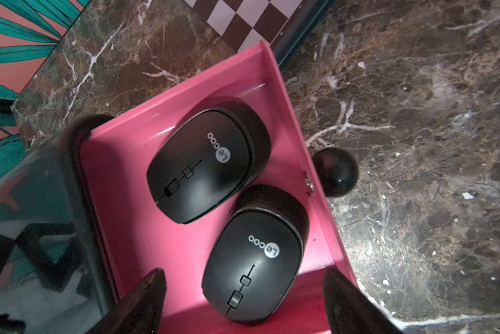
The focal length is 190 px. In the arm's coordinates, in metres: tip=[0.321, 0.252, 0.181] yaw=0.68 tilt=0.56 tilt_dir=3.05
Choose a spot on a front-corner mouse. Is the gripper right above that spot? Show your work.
Front-corner mouse: pixel (255, 257)
Where the gripper would land: (262, 249)
Offset right in the picture ≈ -0.004 m
Offset up in the picture ≈ -0.005 m
Picture right, in the arm's axes = (cos(yaw), sin(yaw)) = (cos(0.68), sin(0.68)) = (0.778, 0.629)
Picture up, in the arm's axes = (-sin(yaw), cos(yaw)) = (-0.629, 0.778)
Move = offset right × picture right + offset up × picture up = -0.004 × (0.778, 0.629) + (-0.005) × (-0.629, 0.778) = (0.000, -0.006) m
Target = tip + move = (0.321, 0.252) + (0.000, -0.006) = (0.321, 0.246) m
Length of the move = √(0.000² + (-0.006)²) = 0.006 m
Lined up (within 0.02 m)? 0.006 < 0.02, so yes
